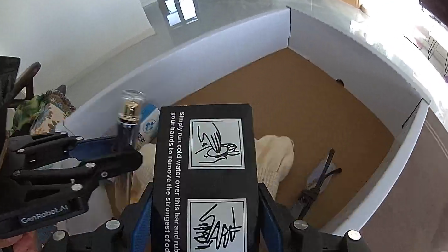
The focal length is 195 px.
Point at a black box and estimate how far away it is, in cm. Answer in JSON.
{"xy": [204, 188], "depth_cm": 10.8}
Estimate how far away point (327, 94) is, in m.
0.280
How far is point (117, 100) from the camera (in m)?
0.264
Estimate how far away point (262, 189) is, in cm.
11.0
